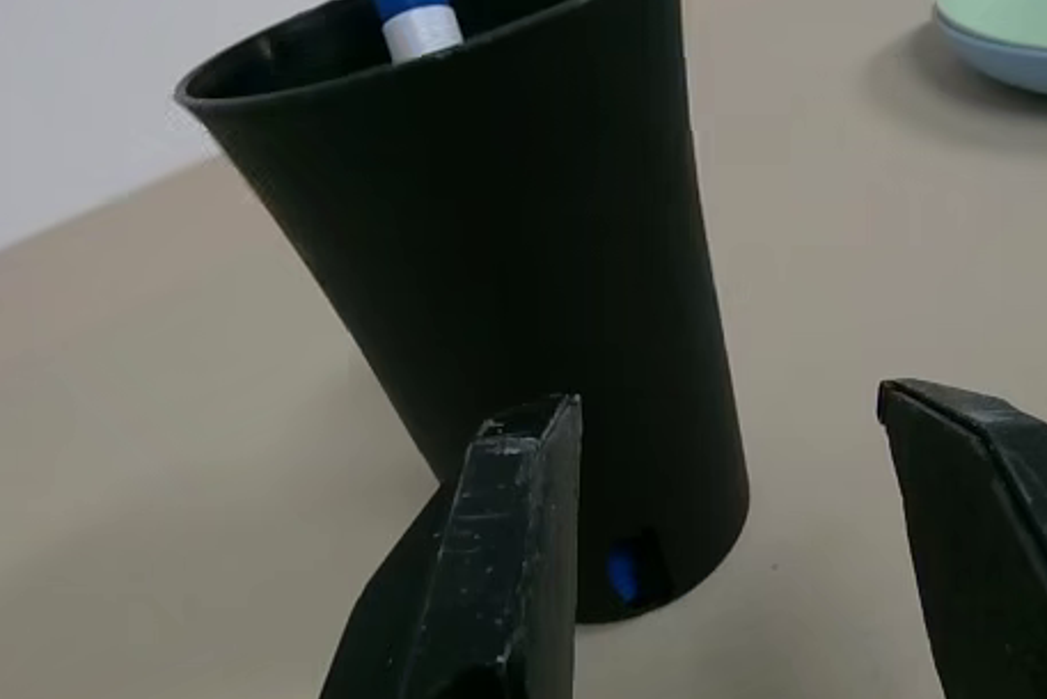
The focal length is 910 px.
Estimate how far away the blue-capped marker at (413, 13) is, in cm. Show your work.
Actual size: about 1.2 cm
Edges: (382, 23), (448, 3)
Size in pixels = sqrt((448 - 382)^2 + (23 - 3)^2) = 69 px
Distance from the camera = focal length * actual size / size in pixels = 910 * 1.2 / 69 = 15.8 cm
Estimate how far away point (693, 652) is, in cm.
15.4
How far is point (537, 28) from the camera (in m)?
0.116
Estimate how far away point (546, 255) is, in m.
0.132
